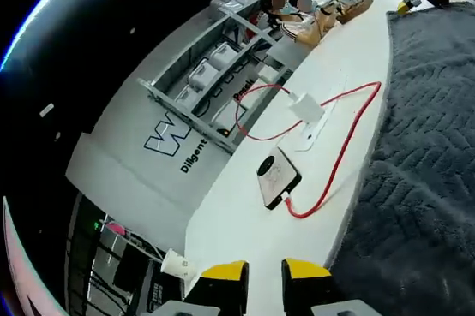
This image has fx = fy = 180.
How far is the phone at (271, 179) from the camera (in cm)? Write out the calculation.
Physical size ≈ 8.2 cm
Edge pixels: (260, 191), (291, 161)
Size in pixels = sqrt((291 - 260)^2 + (191 - 161)^2) = 43 px
Depth = focal length * physical size / size in pixels = 180 * 8.2 / 43 = 34.3 cm
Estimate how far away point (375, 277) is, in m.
0.102
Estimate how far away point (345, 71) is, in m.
0.360
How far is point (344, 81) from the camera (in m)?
0.334
